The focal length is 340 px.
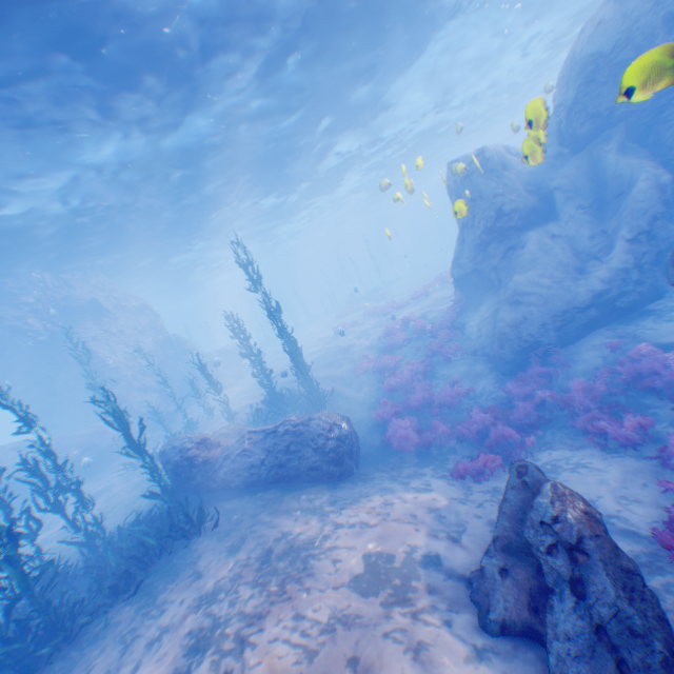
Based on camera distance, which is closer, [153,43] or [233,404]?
[153,43]

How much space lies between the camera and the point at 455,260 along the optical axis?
1673 centimetres

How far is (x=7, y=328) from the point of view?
1991cm

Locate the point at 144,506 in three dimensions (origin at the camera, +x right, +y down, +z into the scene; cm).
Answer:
(-675, 594, 1184)

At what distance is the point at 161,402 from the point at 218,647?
2207cm

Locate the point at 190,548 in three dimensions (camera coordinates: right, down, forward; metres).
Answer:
(-3.55, 5.10, 8.14)

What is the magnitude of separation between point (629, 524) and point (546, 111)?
7.02 metres

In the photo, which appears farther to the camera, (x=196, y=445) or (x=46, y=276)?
(x=46, y=276)

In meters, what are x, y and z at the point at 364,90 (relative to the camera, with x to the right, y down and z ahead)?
(1.52, -13.48, 18.39)

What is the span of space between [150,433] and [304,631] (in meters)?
21.9

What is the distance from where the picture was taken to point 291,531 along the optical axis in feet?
24.2

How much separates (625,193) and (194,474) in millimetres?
16838

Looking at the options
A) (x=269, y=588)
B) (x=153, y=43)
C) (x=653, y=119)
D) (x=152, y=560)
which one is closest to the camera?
(x=269, y=588)

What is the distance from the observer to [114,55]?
9.74 metres

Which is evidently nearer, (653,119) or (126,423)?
(126,423)

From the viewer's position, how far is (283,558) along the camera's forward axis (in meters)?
6.39

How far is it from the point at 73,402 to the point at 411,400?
2521 cm

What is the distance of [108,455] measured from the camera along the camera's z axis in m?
20.5

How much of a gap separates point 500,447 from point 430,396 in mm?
3436

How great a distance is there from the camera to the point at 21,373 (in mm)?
23531

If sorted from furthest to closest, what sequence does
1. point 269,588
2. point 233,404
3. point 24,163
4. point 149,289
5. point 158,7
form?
point 149,289 → point 233,404 → point 24,163 → point 158,7 → point 269,588

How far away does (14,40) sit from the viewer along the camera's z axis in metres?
8.19

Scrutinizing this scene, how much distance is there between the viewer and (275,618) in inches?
195
